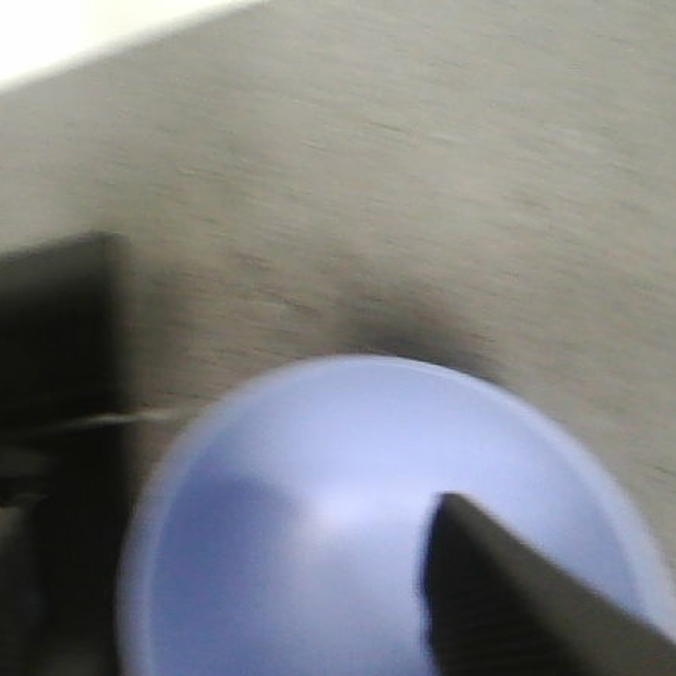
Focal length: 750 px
Query: to reach the blue bowl near (x=275, y=609) do the jaws go right?
Result: yes
Query: The blue bowl near (x=275, y=609) - up or down from the tool axis in the wrist image? Reply in plain English.
Result: To aim directly at the blue bowl near (x=275, y=609), the end effector must shift, in its own camera frame, down.
Query: How far is it, along the gripper's heading, from the fingertips to the blue bowl near (x=275, y=609), in mm? Reply in plain English.
Result: The forward offset of the blue bowl near (x=275, y=609) from the gripper's fingertips along the gripper's pointing direction is 128 mm.
